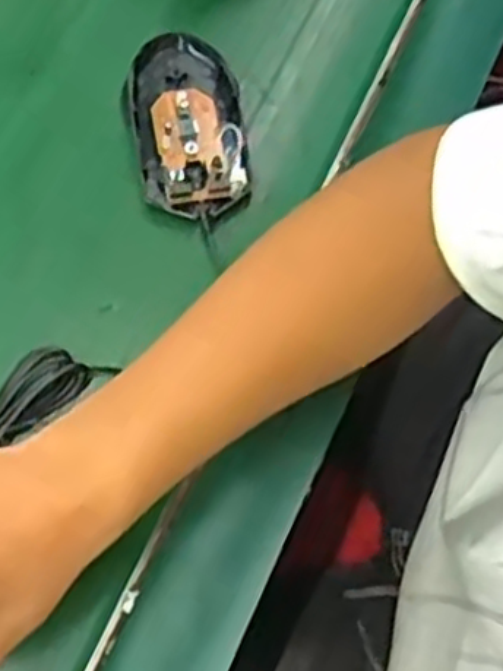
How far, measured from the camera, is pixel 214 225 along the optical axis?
0.49m

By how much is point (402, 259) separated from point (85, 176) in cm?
33.9

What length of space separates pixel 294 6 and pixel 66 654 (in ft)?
1.26

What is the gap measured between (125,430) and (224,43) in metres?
0.27

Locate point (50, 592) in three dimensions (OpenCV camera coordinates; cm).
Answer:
(-7.8, 9.8, 36.6)

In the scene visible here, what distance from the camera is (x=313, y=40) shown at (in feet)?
1.77

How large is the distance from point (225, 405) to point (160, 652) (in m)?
0.15

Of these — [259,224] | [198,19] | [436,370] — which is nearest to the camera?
[259,224]

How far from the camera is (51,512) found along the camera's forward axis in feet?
1.20

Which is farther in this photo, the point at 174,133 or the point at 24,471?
the point at 174,133

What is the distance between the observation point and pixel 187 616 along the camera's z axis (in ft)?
1.49

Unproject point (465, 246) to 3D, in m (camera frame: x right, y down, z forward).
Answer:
(0.083, -0.036, 0.373)

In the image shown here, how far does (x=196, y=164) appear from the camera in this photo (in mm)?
502

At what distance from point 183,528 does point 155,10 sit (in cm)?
32.7

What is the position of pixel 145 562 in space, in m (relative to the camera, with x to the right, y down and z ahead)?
(-0.051, 0.106, 0.452)

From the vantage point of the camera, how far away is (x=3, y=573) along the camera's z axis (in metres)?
0.36

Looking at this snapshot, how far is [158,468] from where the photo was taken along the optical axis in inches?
14.60

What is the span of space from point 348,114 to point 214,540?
0.814ft

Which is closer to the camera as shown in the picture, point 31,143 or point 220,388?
point 220,388

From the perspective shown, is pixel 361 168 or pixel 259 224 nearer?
pixel 361 168

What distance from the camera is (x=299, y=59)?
535 mm

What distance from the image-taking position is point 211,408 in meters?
0.37

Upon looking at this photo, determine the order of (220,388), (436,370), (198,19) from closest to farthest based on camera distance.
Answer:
(220,388) → (198,19) → (436,370)
